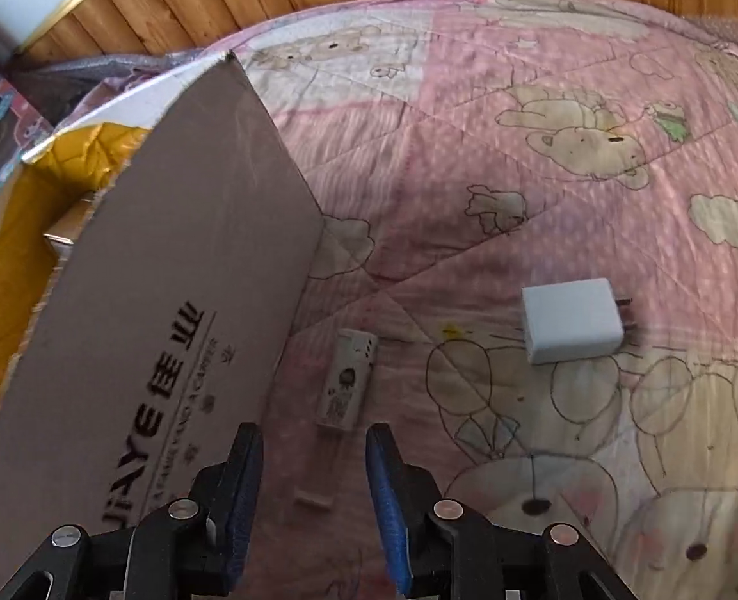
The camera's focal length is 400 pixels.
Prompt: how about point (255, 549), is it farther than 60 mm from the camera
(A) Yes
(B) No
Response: (A)

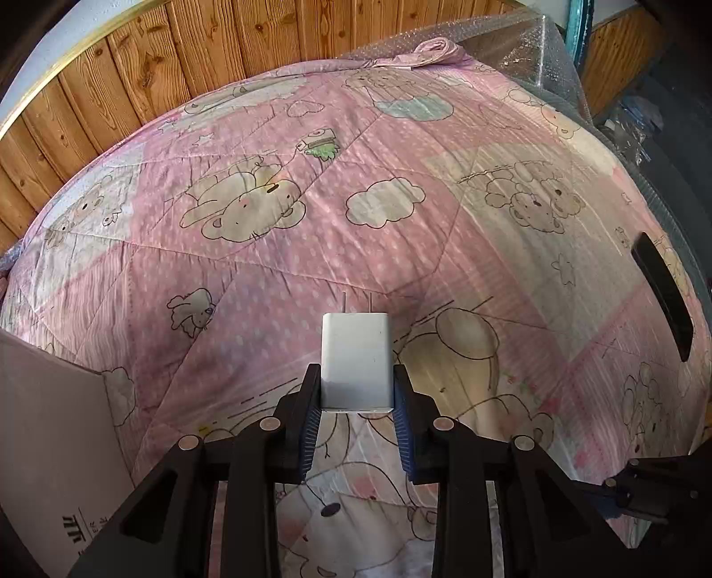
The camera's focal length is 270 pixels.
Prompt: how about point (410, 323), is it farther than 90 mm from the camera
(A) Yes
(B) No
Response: (A)

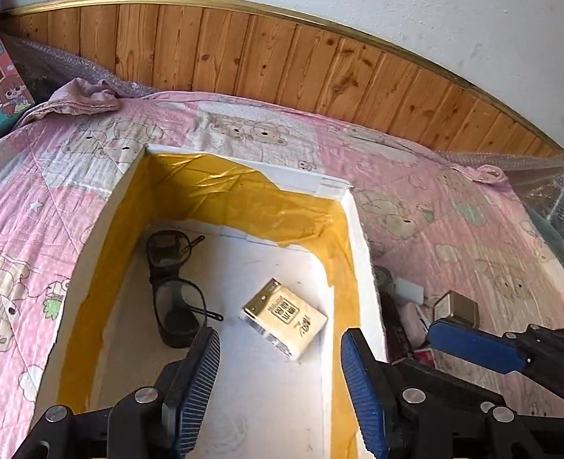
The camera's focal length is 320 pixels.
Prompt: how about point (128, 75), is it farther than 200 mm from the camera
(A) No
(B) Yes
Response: (B)

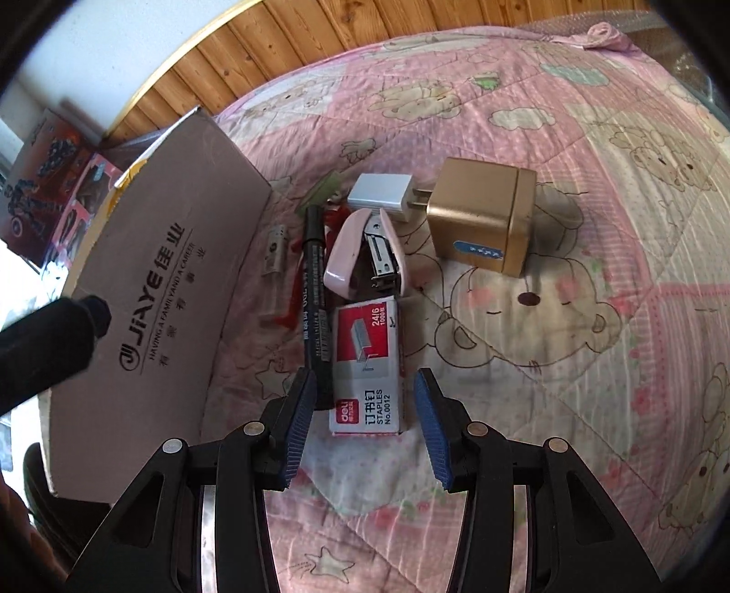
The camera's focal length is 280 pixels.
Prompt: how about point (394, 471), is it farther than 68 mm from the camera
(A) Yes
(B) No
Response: (A)

